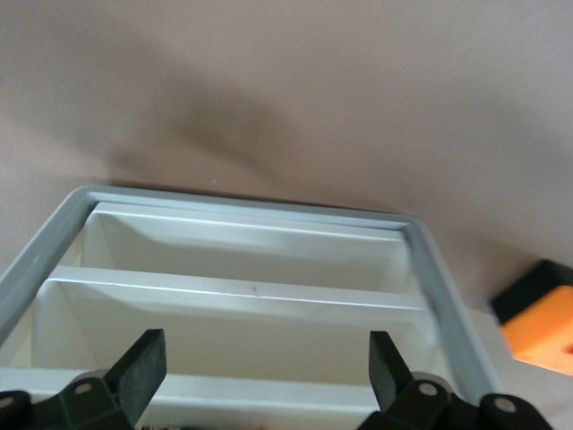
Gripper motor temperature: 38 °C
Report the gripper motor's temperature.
38 °C
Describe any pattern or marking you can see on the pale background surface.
It is plain, with only soft, blurry dark shadows across it.
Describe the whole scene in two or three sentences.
A white plastic item with a grey rim and long sections fills the lower middle of the view, against a plain beige-grey surface with soft shadows. Two black gripper fingers reach in from the bottom edge. At the right edge is part of an orange and black object.
If I'm looking through this camera, how far away is the point at (242, 305)?
~23.1cm
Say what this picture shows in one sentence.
A white, sectioned plastic item with a grey rim sits on a plain pale surface in front of two black gripper fingers, with an orange and black object off to the right.
What distance separates pixel (51, 188) from the camera?
~29.1cm
How much farther from the camera is pixel (509, 105) than pixel (483, 20)?
~3.1cm
From pixel (29, 99), how far is the point at (242, 305)?
~20.9cm
